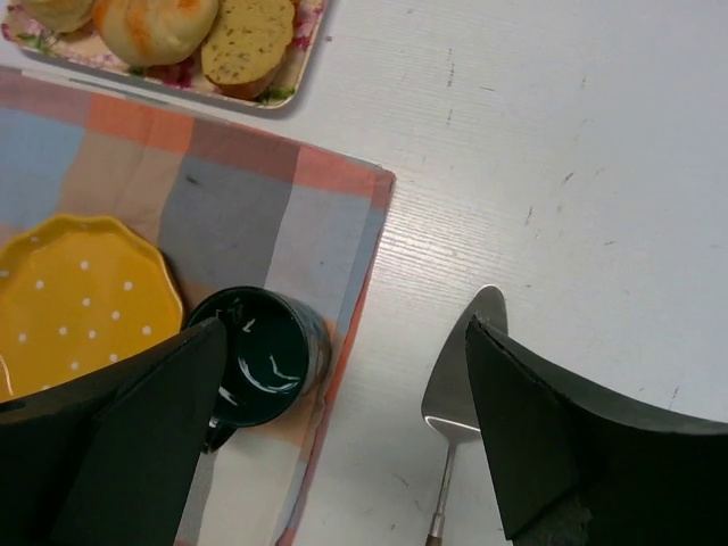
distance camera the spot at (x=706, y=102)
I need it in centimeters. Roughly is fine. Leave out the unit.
34
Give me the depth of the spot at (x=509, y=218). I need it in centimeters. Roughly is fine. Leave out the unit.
35
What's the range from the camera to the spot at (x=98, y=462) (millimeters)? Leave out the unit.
78
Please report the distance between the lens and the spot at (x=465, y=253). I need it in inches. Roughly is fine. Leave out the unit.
14
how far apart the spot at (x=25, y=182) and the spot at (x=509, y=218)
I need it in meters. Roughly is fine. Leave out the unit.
0.43
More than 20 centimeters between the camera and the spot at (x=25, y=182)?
yes
